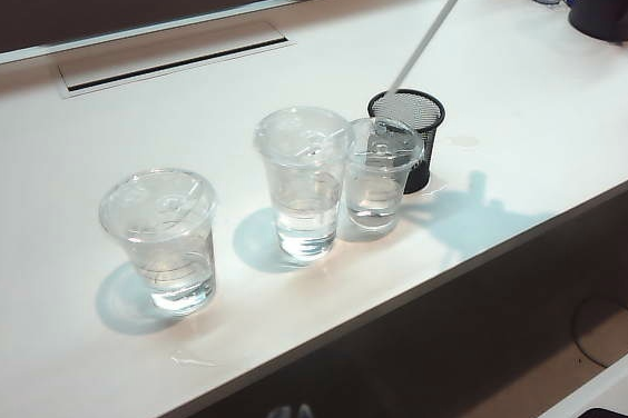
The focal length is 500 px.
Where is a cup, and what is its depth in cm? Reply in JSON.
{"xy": [158, 211], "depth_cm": 43.5}
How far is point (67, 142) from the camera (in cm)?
69.4
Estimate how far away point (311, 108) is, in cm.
50.8
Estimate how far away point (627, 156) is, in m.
0.72
